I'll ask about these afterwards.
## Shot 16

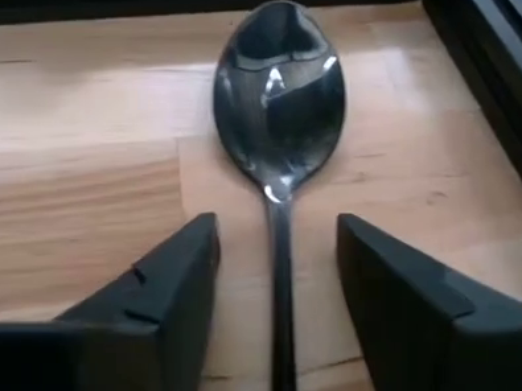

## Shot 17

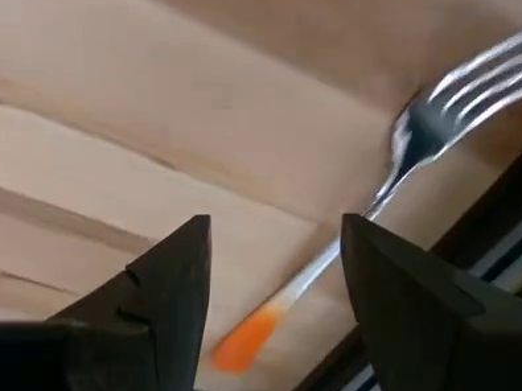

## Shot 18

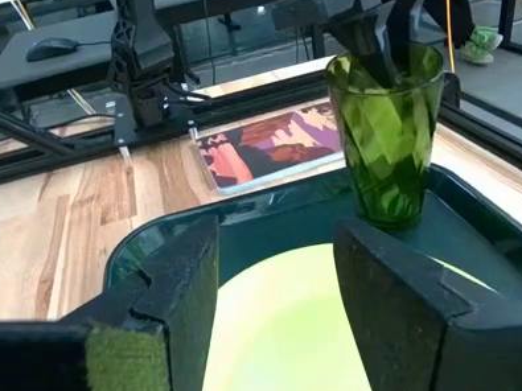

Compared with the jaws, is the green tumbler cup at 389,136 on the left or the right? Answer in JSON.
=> {"estimate": "right"}
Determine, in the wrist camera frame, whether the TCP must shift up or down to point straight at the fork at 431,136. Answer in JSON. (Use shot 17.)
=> {"estimate": "up"}
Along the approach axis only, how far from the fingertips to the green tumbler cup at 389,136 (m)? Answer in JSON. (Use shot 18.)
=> {"estimate_m": 0.237}
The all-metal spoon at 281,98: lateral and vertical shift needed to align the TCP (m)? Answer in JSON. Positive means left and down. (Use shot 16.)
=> {"left_m": 0.001, "down_m": -0.033}
